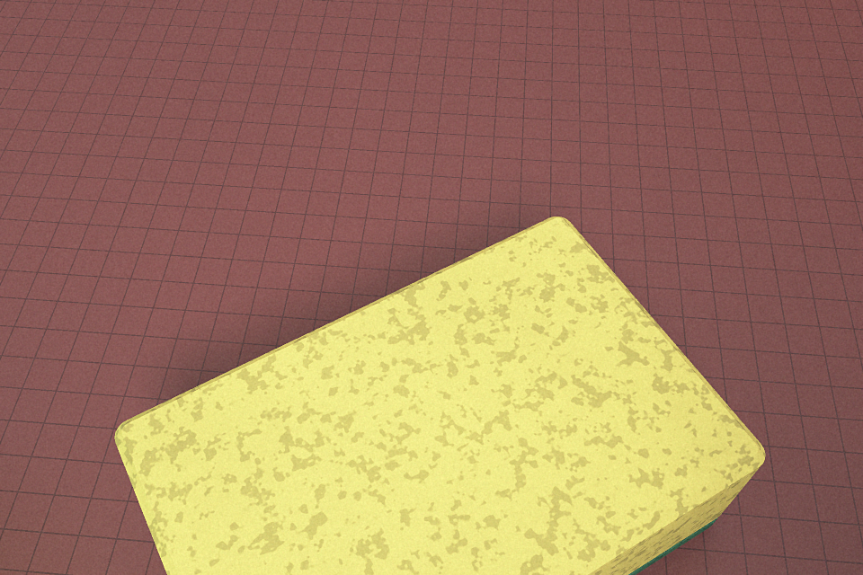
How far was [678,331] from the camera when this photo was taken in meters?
0.23

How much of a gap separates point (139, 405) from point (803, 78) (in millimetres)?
233

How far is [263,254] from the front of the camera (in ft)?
0.79

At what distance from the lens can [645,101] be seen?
0.902ft

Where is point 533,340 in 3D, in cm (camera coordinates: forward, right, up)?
(17.9, 2.2, -1.1)

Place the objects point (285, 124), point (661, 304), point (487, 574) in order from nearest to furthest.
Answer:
point (487, 574), point (661, 304), point (285, 124)

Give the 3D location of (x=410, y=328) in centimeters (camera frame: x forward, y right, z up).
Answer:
(18.0, -0.5, -0.9)

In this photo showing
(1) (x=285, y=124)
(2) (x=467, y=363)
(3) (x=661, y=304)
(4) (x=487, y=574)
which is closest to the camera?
(4) (x=487, y=574)

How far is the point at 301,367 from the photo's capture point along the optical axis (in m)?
0.17

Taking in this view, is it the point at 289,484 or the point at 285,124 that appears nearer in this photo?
the point at 289,484

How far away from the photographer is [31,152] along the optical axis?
26.5 centimetres

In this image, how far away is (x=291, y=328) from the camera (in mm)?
227

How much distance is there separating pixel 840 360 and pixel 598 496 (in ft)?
0.33

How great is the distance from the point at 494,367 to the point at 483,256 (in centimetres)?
2.9

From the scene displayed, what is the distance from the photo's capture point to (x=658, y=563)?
19.1 centimetres

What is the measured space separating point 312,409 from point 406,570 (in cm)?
3.8

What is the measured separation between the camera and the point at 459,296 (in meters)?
0.18

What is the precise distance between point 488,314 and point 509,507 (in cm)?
4.3

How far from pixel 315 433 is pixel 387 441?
1.5 centimetres

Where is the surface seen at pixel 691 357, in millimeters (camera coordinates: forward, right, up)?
(221, 69, -18)

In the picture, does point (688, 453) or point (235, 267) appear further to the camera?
point (235, 267)

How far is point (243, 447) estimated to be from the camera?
0.543 ft

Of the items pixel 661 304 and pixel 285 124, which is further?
pixel 285 124
